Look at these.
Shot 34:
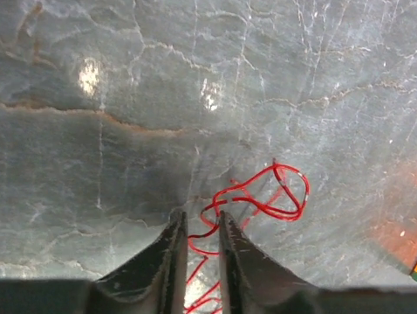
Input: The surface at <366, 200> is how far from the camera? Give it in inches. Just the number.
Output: 9.7
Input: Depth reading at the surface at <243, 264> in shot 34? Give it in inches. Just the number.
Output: 3.5
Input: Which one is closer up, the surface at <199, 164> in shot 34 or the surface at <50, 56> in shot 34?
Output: surface at <50, 56> in shot 34
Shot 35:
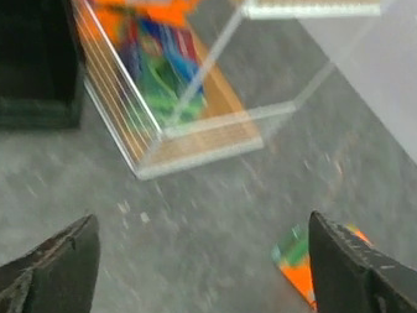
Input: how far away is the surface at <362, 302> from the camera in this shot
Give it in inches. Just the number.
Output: 3.8
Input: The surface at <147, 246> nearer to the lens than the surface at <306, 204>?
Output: Yes
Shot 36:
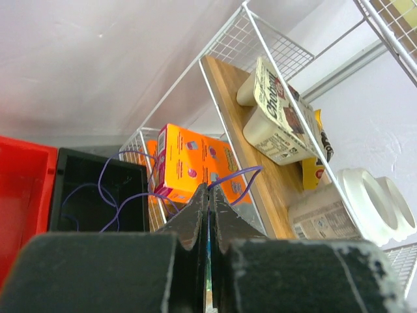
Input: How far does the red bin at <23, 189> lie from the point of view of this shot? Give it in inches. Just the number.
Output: 13.0
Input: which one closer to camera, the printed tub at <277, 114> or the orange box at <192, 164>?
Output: printed tub
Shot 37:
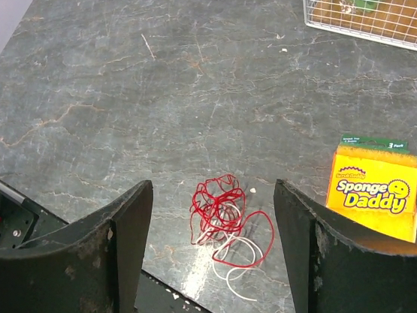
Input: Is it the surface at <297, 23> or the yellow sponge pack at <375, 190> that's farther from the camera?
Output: surface at <297, 23>
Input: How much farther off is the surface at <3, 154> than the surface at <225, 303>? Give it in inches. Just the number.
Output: 8.1
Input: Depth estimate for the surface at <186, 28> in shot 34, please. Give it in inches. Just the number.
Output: 4.6
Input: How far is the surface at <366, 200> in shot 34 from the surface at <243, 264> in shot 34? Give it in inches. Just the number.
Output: 7.5
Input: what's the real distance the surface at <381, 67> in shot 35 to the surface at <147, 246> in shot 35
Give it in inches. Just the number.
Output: 21.9
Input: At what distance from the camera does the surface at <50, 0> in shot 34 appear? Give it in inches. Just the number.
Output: 3.6
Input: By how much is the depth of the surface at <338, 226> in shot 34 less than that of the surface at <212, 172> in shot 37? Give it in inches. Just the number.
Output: 6.0
